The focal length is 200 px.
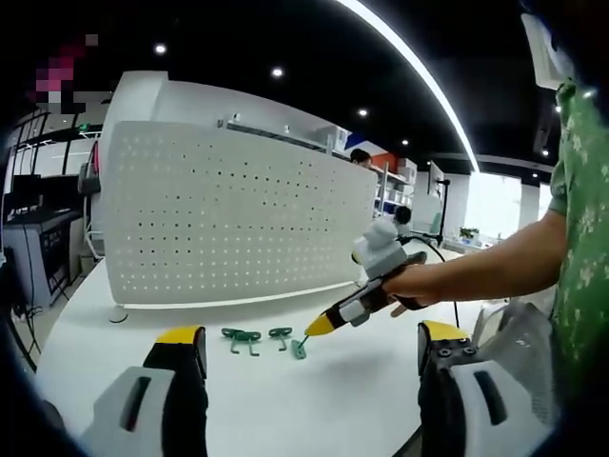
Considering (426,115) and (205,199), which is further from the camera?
(426,115)

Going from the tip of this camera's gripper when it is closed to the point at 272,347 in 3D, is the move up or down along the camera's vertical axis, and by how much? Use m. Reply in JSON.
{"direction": "down", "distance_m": 0.145}

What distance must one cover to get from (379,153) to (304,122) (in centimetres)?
220.5

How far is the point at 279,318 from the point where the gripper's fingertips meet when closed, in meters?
0.31

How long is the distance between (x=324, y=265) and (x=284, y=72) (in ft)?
9.42

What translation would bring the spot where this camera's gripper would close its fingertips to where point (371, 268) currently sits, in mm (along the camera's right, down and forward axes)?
(87, -2, 139)

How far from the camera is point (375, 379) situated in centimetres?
24.1

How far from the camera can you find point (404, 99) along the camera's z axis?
8.060 ft

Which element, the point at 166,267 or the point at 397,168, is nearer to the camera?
the point at 166,267

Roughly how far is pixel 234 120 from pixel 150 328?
88.28 inches

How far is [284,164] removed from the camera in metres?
0.42

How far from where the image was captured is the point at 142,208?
272 millimetres

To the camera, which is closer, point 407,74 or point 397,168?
point 407,74

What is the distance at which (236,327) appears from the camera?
1.111 feet

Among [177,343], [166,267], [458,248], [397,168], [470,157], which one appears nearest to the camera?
[177,343]

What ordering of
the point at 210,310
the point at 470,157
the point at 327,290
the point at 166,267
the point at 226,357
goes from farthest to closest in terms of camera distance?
the point at 470,157 > the point at 327,290 > the point at 210,310 > the point at 166,267 > the point at 226,357

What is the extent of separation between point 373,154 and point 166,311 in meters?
4.76

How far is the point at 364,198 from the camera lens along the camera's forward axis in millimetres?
600

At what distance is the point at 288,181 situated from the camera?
17.28 inches

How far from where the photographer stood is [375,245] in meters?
0.27

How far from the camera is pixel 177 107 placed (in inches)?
73.59

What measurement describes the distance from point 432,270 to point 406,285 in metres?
0.04

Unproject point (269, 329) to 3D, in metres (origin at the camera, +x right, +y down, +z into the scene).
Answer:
(-0.076, 0.186, 0.351)

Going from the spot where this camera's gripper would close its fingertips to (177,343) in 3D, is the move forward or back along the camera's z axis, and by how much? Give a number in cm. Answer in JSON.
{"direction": "back", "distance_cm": 5.0}

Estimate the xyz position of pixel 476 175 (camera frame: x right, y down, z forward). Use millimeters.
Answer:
(4696, -1620, 4045)

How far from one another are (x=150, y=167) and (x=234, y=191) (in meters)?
0.18

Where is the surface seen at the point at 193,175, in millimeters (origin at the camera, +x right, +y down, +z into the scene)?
(-215, -107, 319)
